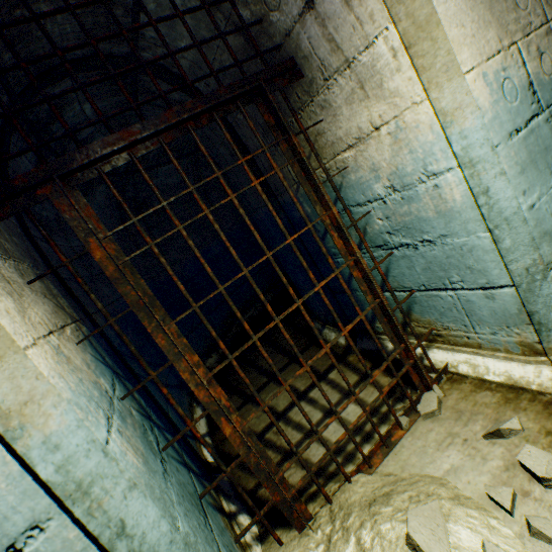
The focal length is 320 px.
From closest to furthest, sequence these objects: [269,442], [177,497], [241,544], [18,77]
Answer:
[177,497], [241,544], [18,77], [269,442]

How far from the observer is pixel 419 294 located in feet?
6.99

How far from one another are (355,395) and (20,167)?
109 inches

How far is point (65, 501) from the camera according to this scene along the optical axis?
68 centimetres

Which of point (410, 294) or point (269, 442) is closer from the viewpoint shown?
point (410, 294)

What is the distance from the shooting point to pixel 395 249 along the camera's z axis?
81.1 inches

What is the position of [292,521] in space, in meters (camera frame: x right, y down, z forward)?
(0.08, 1.26, 1.63)

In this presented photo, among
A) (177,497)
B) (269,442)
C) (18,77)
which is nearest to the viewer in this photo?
(177,497)

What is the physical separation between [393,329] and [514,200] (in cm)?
90

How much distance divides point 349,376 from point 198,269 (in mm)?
3442

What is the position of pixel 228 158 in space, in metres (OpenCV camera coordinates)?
(-0.44, -1.09, 3.02)

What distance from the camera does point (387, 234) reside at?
2038 millimetres

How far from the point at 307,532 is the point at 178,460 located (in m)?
0.75

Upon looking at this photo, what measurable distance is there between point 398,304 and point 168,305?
3.42 m

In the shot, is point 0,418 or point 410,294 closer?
point 0,418

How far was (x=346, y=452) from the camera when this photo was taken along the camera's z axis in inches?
81.5

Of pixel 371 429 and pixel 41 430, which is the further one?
pixel 371 429

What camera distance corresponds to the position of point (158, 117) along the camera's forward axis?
1471 millimetres

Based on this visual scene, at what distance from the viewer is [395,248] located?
6.74 ft

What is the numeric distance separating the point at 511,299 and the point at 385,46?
1341mm

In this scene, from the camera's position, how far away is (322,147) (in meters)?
2.04

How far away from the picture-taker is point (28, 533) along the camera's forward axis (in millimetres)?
656

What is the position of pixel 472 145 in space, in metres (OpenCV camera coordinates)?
(0.85, -0.56, 1.44)
